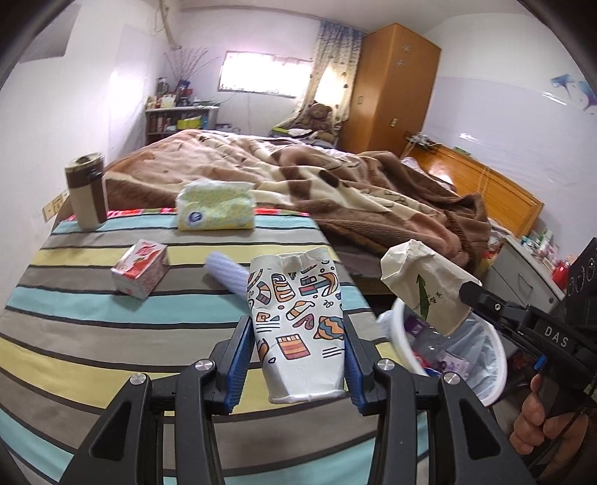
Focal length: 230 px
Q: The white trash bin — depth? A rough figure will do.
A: roughly 0.31 m
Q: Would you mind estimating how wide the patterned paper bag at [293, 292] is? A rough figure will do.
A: roughly 0.04 m
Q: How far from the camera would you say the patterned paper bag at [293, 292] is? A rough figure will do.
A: roughly 0.11 m
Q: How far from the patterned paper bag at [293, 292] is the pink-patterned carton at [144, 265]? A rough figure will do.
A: roughly 0.21 m
